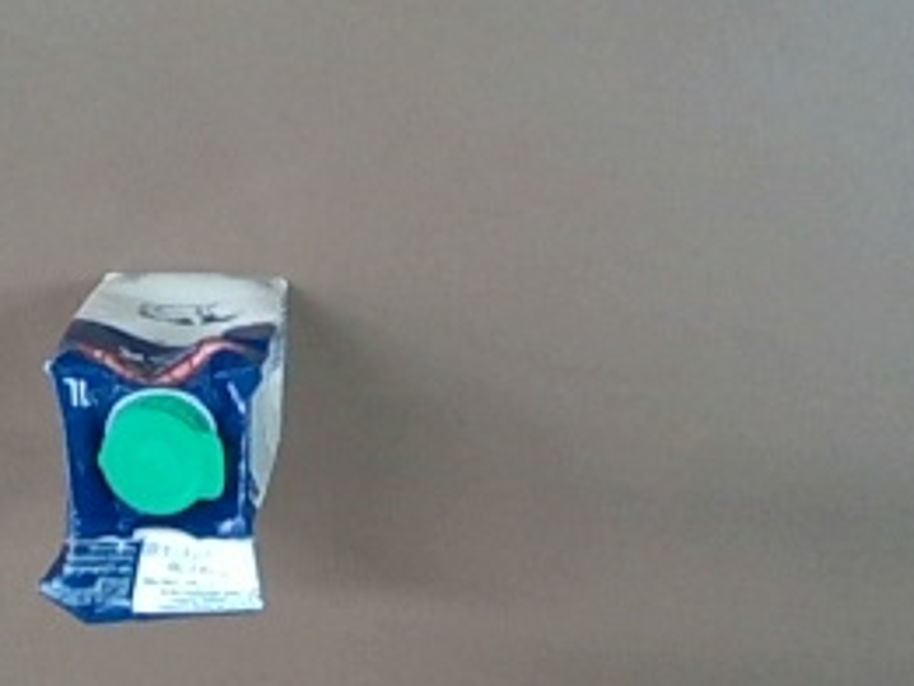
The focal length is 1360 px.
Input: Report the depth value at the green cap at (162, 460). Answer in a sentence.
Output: From the viewpoint of this photo, the green cap at (162, 460) is 36.5 cm away.
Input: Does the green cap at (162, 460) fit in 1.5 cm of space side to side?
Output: no
